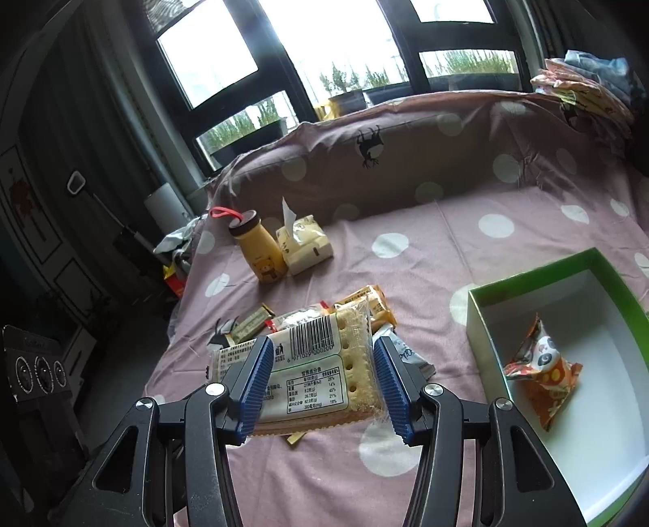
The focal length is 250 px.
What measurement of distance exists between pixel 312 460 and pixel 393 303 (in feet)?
0.748

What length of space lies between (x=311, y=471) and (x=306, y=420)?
0.548ft

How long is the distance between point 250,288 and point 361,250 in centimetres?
23.2

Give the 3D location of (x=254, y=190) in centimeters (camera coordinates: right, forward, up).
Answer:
(-18.1, 62.3, 23.2)

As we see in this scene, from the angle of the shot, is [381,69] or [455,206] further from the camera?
[381,69]

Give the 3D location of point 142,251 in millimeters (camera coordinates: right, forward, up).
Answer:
(-973, 1096, 142)

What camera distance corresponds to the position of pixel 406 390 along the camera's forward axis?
7.8cm

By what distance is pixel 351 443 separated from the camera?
0.216 metres

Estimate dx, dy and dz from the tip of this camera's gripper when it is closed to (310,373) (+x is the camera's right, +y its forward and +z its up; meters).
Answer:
(-0.007, -0.016, -0.009)

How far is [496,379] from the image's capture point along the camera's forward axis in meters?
0.158

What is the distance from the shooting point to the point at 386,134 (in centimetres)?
49.2

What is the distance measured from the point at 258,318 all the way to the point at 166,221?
3.077 ft

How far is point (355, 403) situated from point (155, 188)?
141.7cm

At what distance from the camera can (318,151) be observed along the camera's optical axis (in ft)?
1.800

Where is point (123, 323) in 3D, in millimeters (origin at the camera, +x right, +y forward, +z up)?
(-1734, 1648, -405)

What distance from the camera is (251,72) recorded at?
34.58 inches

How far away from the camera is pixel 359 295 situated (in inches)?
13.04

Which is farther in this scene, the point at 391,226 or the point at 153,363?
the point at 153,363

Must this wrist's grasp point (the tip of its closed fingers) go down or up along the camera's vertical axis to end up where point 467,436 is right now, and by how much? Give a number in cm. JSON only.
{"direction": "down", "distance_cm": 2.0}

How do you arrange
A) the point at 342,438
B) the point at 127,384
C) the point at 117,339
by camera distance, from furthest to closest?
the point at 117,339
the point at 127,384
the point at 342,438

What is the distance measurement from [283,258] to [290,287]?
5.6 centimetres

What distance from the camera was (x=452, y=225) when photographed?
0.400 meters

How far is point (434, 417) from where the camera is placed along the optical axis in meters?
0.066

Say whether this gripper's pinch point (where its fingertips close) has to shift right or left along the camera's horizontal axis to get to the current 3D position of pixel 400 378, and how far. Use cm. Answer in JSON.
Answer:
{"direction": "right", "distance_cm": 2.8}

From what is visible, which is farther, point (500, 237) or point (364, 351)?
point (500, 237)

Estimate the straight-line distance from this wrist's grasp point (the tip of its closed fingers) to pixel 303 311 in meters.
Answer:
0.239

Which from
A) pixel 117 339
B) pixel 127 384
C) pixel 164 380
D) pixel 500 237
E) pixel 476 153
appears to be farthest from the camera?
pixel 117 339
